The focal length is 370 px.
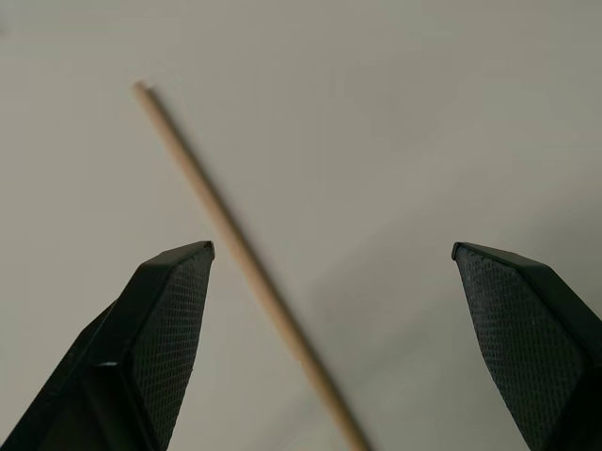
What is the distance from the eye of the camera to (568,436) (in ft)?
0.200

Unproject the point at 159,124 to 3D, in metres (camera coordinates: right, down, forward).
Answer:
(-0.076, -0.056, 0.199)

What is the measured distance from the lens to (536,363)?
0.222 ft

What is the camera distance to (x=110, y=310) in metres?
0.063

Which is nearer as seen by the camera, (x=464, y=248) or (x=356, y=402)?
(x=464, y=248)

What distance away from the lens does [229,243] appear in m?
0.175

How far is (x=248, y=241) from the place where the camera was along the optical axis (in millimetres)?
174

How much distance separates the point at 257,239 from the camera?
17.4 centimetres

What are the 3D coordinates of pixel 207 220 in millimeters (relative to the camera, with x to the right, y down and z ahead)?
(-45, -4, 180)

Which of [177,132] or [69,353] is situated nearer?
[69,353]

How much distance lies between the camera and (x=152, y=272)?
0.072m

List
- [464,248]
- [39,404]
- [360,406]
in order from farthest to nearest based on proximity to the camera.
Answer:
[360,406], [464,248], [39,404]

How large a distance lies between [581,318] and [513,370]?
0.061 ft

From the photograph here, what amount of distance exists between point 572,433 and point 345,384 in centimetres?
9.9

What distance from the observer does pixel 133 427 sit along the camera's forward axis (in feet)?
0.199

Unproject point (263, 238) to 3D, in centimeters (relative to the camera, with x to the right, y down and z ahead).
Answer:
(-1.7, 0.5, 17.4)

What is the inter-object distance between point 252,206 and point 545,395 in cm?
13.8

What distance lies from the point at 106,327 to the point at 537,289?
0.077m

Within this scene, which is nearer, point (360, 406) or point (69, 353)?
point (69, 353)

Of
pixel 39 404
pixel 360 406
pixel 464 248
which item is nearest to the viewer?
pixel 39 404

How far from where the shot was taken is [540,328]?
2.63 inches
